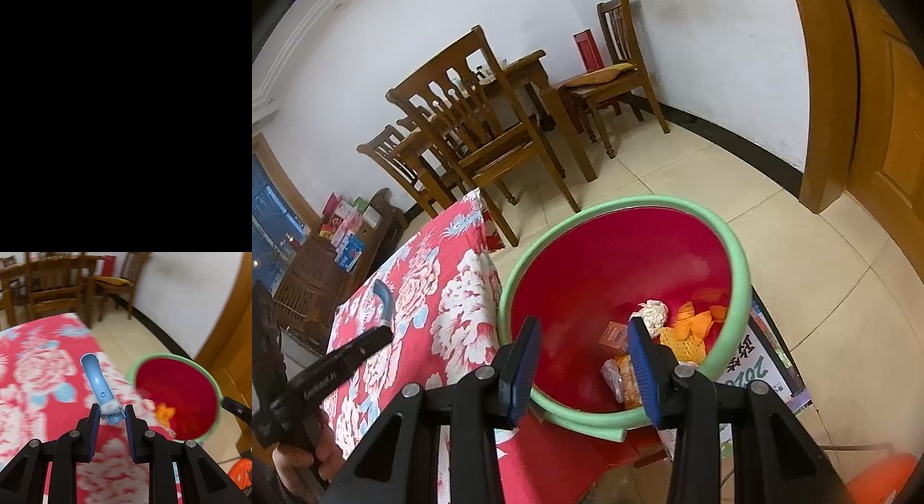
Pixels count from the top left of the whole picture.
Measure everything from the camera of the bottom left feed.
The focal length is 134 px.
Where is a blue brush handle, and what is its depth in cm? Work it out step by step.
Location: (96, 380)
Edge pixels: (82, 356), (117, 423)
Size in the image = √((117 - 82)² + (423 - 356)²) = 76 px
Actual size ≈ 7.5 cm
Depth = focal length × actual size / size in the image = 134 × 7.5 / 76 = 13.2 cm
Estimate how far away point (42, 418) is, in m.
0.161
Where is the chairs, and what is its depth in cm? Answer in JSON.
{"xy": [56, 279], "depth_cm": 64.3}
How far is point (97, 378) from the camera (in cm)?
13.8
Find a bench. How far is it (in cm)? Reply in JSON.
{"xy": [8, 387], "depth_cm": 17.7}
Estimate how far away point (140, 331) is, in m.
1.432
